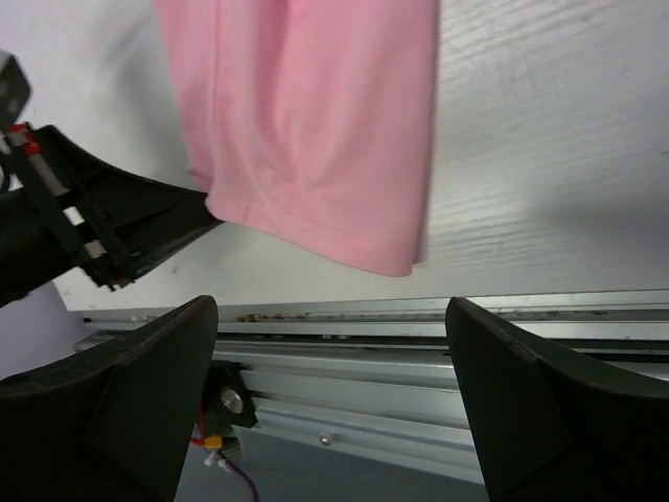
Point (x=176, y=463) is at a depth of 0.112 meters.
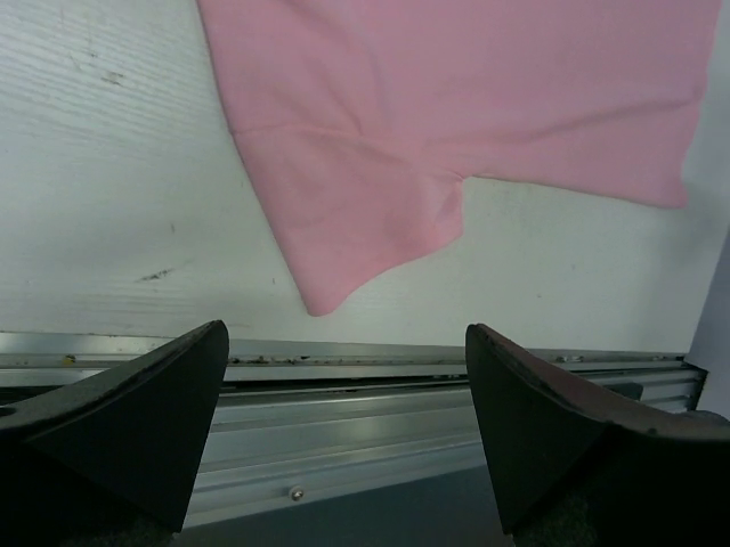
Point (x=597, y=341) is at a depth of 0.531 meters.
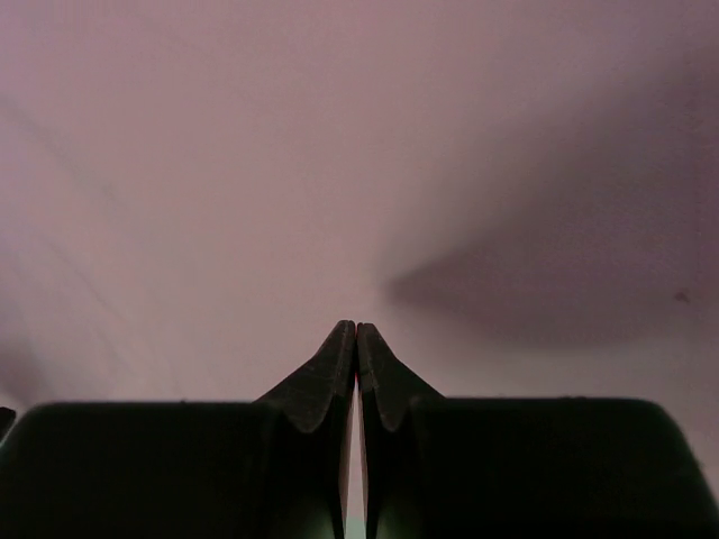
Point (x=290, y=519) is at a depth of 0.047 meters.
